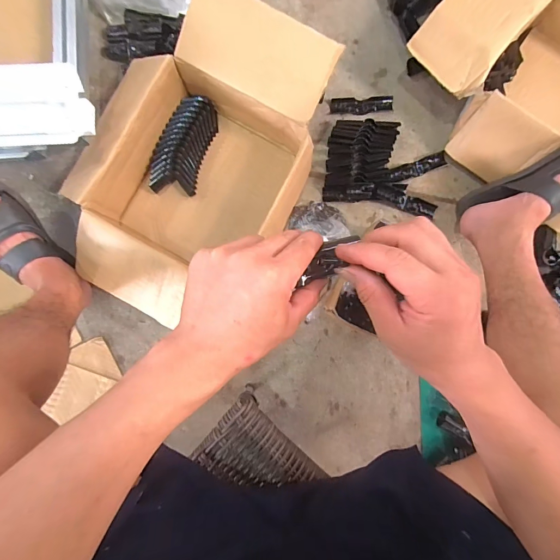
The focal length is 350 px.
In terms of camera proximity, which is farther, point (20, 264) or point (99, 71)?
point (99, 71)

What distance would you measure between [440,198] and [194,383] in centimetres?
66.7

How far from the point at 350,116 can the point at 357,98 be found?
0.152ft

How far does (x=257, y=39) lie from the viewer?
23.03 inches

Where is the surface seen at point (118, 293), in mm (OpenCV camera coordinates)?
(-300, 25, 644)

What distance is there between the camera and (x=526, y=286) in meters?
0.54

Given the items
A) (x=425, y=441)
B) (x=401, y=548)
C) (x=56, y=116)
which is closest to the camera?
(x=401, y=548)

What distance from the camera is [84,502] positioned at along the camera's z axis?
8.87 inches

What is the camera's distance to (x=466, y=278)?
24.0cm

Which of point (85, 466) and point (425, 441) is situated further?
point (425, 441)

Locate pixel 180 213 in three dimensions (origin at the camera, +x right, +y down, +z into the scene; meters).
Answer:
(-0.205, -0.137, 0.717)

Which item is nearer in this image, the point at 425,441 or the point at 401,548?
the point at 401,548

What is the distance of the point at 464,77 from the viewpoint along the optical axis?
0.64 m

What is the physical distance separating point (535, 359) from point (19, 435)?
585 mm

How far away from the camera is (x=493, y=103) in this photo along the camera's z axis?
62.2 cm

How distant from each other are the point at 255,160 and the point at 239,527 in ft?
2.06

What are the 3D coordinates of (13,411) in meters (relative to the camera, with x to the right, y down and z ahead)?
(-0.231, 0.113, 0.300)

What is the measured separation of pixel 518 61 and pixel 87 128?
0.82 metres

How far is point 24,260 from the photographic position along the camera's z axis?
598mm

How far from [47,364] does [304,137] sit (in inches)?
20.19

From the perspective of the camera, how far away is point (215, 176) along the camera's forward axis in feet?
2.37

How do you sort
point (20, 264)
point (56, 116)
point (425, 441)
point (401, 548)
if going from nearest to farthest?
point (401, 548)
point (56, 116)
point (20, 264)
point (425, 441)

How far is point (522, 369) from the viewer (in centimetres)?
46.6
